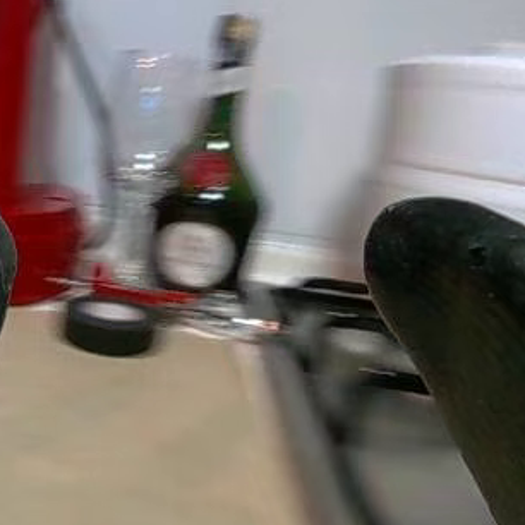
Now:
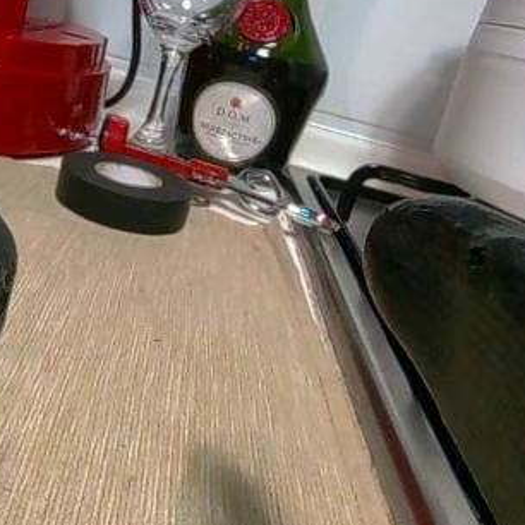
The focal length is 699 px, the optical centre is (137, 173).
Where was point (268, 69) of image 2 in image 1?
[219, 208]
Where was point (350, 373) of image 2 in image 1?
[286, 442]
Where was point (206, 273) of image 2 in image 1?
[179, 381]
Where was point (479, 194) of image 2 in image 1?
hidden
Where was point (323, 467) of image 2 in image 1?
[259, 503]
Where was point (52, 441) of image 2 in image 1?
[75, 502]
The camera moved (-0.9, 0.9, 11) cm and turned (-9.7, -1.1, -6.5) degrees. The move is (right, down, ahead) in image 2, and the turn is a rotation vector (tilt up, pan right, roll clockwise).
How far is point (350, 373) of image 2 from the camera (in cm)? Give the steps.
In image 1: (286, 442)
Lens distortion: small
Without the rotation = (286, 442) rotated by (9.7, 1.1, 6.5) degrees = (269, 329)
Disparity in x = 269 - 350 = -81 px
Pixels from centre = 269 - 137 = 132 px
Depth = (focal length · move right - pixels from centre · move ahead) / disparity = (699 · (-0.9) - 132 · 11) / (-81) = (-629.1 - 1452) / (-81) = -2081.1 / (-81) = 25.7 cm
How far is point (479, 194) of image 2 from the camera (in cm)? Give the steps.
In image 1: hidden, so can't triangulate
Depth ≈ 39.5 cm
